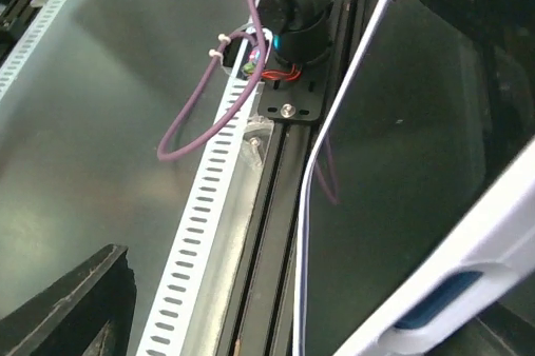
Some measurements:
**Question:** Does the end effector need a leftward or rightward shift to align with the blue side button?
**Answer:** right

